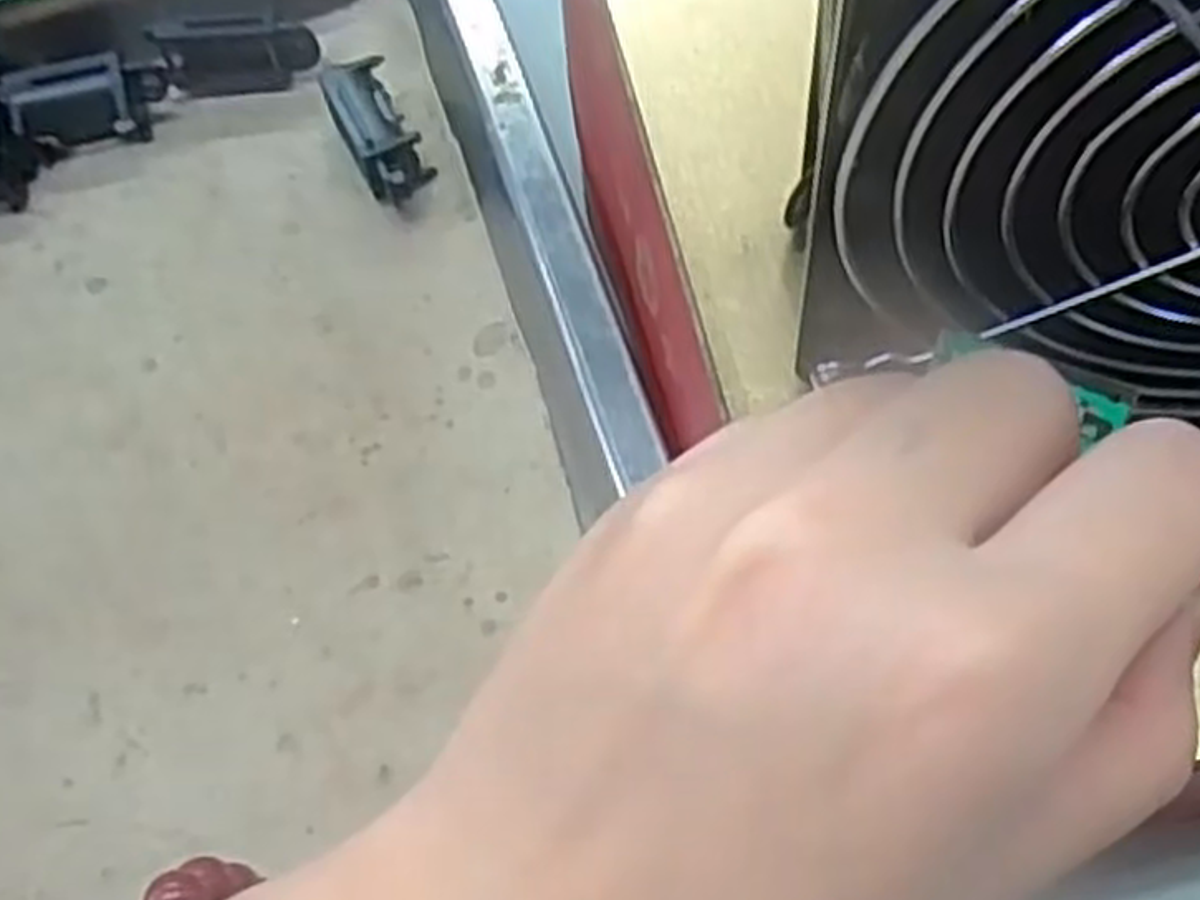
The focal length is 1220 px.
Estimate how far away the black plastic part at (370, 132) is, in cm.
27.9
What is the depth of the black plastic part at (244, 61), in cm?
28.6
